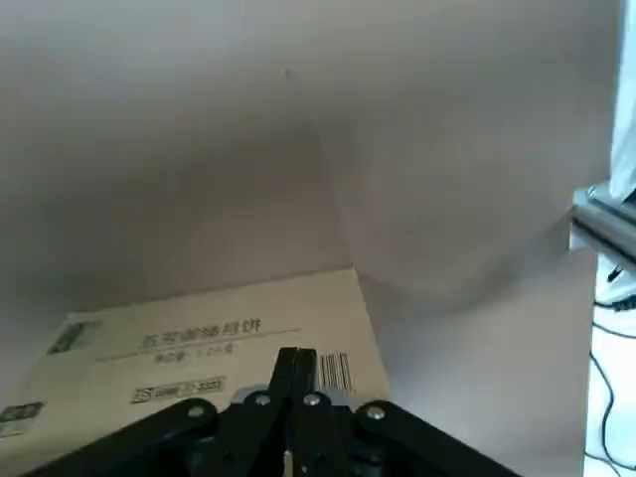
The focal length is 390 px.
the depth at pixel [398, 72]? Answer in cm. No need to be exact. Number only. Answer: 35
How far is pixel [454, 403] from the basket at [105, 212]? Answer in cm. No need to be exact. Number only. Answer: not visible
